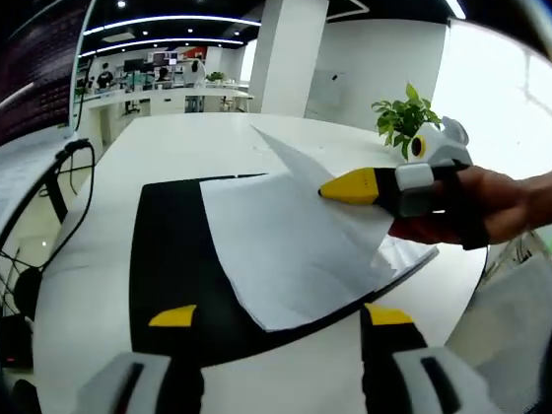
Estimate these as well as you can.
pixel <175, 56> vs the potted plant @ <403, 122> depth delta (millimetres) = 2743
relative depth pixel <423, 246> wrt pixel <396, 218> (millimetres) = 129
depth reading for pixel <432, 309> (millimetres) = 203
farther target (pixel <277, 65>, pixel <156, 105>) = pixel <277, 65>
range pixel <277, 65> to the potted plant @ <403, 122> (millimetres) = 2303
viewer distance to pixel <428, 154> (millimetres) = 174
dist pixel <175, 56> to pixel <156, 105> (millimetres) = 3162
